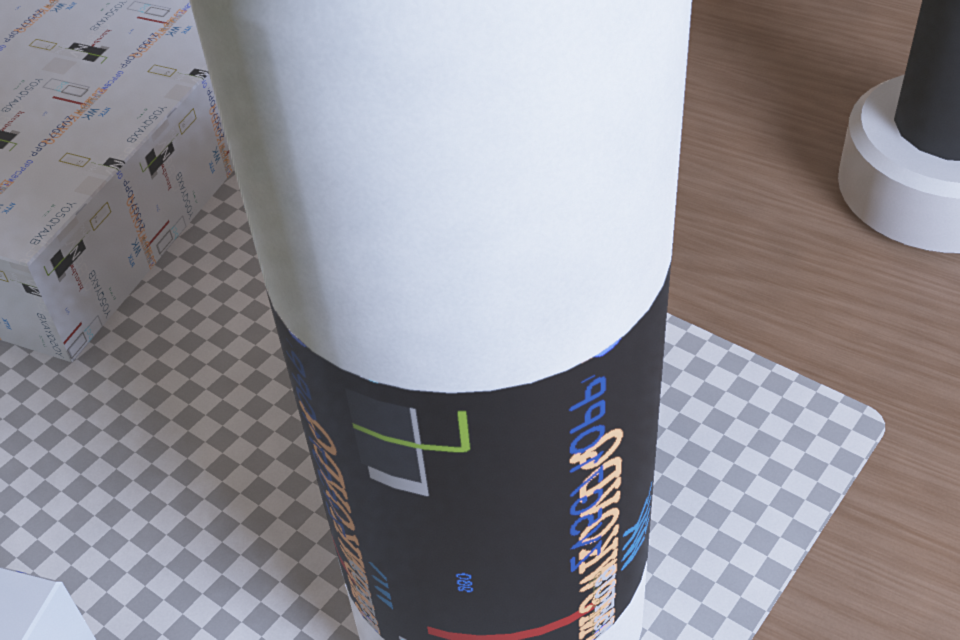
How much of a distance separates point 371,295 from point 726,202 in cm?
30.6

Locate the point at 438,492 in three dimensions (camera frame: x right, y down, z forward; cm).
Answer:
(-0.9, 3.6, 25.5)

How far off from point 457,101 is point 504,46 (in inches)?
0.44

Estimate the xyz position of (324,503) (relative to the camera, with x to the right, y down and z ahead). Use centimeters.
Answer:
(-3.9, 4.6, 30.5)

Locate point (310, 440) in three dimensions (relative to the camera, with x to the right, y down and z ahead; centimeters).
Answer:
(-3.9, 2.8, 27.9)

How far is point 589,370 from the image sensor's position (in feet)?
0.776

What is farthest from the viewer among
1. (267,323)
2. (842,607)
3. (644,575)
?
(267,323)

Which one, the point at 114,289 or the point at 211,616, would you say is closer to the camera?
the point at 211,616

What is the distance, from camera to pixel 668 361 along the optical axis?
1.430 ft

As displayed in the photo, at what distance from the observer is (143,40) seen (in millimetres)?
506

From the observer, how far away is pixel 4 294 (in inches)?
17.15

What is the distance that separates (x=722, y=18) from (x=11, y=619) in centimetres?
42.9

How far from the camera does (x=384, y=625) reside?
315mm

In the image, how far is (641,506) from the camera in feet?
0.977

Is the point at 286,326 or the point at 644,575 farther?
the point at 644,575

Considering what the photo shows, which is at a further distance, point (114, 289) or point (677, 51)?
point (114, 289)

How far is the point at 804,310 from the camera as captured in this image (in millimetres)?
449

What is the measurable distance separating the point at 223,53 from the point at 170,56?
12.66 inches

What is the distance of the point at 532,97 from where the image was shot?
18.3 cm

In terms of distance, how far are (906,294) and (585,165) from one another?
0.957 feet

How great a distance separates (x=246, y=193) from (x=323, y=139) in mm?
38

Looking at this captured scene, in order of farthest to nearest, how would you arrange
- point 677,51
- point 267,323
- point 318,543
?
point 267,323
point 318,543
point 677,51

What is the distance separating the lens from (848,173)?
0.476 meters
